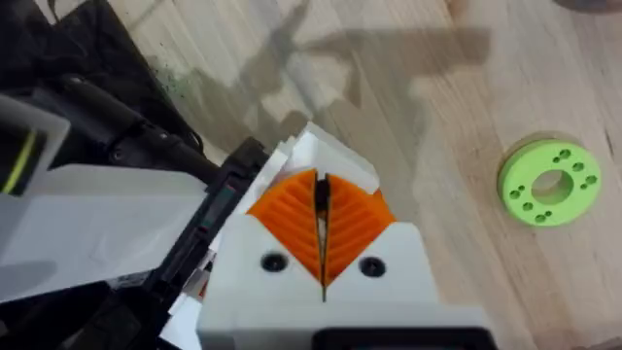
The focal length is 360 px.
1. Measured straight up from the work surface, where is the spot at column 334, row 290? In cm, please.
29.1 cm
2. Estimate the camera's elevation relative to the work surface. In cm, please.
36.2 cm
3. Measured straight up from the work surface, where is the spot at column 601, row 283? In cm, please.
0.0 cm
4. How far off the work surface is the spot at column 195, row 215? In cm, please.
19.6 cm
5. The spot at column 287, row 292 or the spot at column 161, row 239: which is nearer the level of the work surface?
the spot at column 161, row 239
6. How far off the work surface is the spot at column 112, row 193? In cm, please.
23.3 cm
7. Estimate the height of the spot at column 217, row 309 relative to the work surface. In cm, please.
29.9 cm
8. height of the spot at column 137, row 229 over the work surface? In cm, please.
22.0 cm
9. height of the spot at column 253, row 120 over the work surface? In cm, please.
0.0 cm
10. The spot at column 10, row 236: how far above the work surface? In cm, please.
26.1 cm
